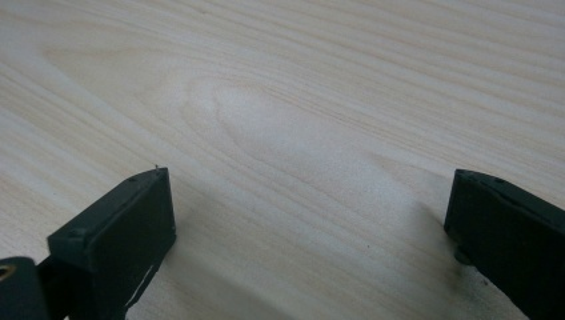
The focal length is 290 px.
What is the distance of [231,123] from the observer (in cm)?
11.7

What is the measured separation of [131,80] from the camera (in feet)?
0.42

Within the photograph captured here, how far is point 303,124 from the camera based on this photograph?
0.12 m

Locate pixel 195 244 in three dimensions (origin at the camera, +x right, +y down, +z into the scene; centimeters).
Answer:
(-2.8, 2.8, 9.5)

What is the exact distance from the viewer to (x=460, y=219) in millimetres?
80

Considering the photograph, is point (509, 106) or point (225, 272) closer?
point (225, 272)

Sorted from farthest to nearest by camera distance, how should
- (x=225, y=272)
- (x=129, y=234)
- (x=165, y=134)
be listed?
(x=165, y=134) → (x=225, y=272) → (x=129, y=234)

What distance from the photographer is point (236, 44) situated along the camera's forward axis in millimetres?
138

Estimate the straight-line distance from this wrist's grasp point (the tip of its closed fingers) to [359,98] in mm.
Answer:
44

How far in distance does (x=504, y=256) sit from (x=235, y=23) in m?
0.14

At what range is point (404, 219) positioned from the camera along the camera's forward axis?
0.323 feet

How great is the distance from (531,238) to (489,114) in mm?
76

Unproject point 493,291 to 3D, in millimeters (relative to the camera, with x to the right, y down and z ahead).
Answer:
(65, 40, 88)

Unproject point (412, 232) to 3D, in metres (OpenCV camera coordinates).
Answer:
(0.044, 0.024, 0.097)

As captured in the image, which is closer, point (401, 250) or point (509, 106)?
point (401, 250)

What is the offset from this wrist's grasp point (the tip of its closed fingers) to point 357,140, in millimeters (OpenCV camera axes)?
(21, -16, 1)

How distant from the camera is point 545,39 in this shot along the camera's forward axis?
0.14 meters

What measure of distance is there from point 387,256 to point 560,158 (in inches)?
3.15

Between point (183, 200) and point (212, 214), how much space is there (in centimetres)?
1.2

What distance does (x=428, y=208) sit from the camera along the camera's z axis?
0.10 metres

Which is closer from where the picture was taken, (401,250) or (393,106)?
(401,250)

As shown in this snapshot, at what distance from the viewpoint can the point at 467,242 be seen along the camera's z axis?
7.9 cm

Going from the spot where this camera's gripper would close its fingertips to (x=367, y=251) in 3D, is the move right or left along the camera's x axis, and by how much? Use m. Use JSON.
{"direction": "right", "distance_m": 0.019}

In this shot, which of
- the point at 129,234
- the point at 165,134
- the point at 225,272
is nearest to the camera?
the point at 129,234

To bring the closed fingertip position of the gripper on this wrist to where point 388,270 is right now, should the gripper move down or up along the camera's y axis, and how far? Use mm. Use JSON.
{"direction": "down", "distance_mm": 26}

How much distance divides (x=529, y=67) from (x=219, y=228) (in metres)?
0.15

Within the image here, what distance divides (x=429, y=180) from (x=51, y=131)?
0.488ft
